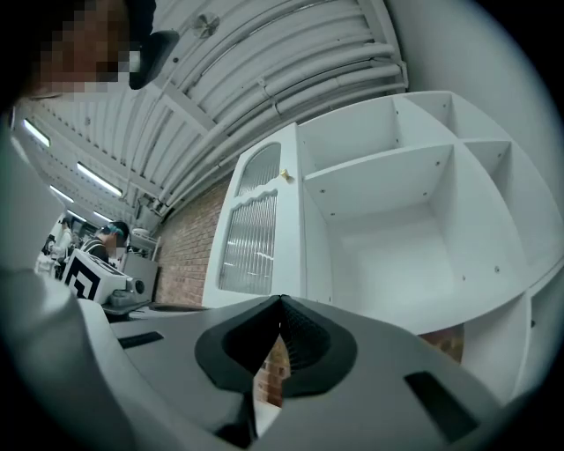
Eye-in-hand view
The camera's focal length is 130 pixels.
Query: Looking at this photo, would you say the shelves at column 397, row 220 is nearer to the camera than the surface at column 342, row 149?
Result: yes
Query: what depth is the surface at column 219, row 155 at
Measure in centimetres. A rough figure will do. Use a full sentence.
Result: The z-distance from the camera to the surface at column 219, row 155 is 122cm.
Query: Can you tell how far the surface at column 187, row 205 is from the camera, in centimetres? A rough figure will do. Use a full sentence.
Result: The camera is separated from the surface at column 187, row 205 by 192cm.
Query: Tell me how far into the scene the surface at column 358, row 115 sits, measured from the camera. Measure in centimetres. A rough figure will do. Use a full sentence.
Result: Relative to the camera, the surface at column 358, row 115 sits at a depth of 39cm.
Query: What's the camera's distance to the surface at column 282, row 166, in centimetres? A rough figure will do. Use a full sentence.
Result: The distance from the camera to the surface at column 282, row 166 is 36cm.
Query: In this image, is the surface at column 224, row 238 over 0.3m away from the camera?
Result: yes
